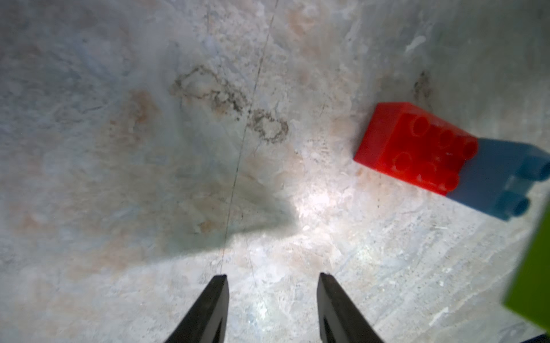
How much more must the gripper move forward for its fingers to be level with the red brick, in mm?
26 mm
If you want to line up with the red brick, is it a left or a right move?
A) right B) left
A)
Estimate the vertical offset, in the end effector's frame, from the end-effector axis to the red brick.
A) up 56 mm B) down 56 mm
A)
